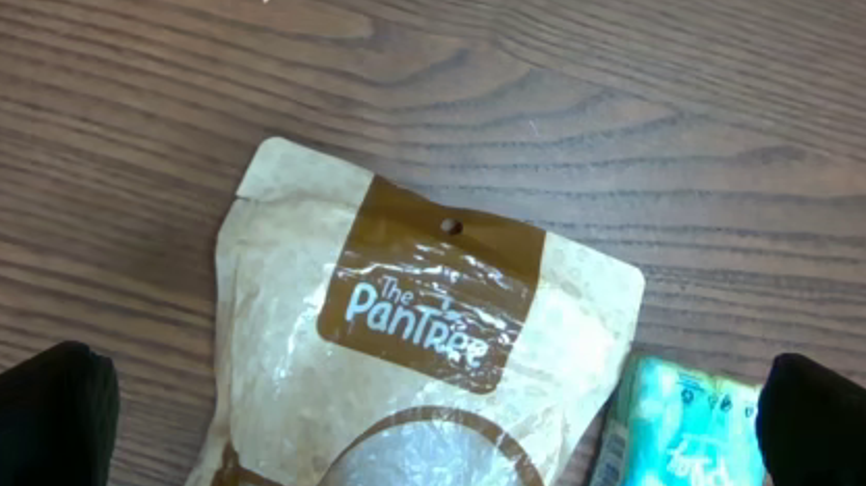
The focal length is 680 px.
Input: Is it wrong to say that the brown Pantree pouch sits left of the small teal packet at [682, 468] from the camera's point of view?
Output: no
Input: In the camera's view, shifting the gripper which way, left or right, would widen the sideways gap to the small teal packet at [682, 468]?
Output: left
Input: Does a band rising from the image's bottom edge touch the brown Pantree pouch before it touches the small teal packet at [682, 468]?
Output: no
